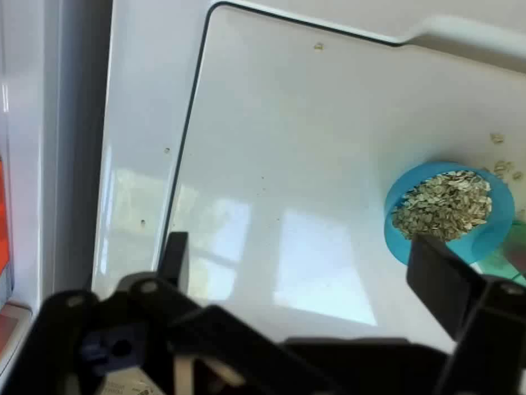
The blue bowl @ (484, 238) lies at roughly 423 mm from the camera.
